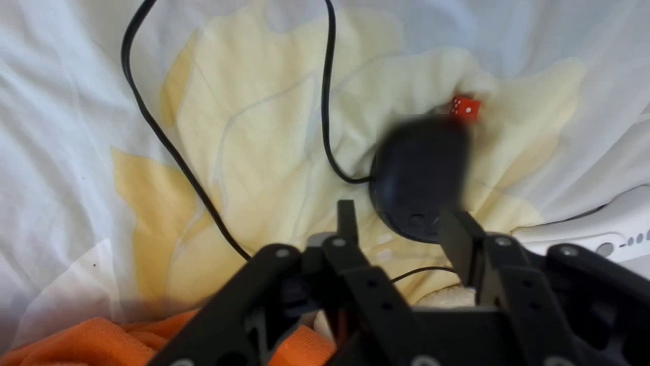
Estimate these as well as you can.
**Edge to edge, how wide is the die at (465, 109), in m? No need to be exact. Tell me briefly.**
0.02 m or so.

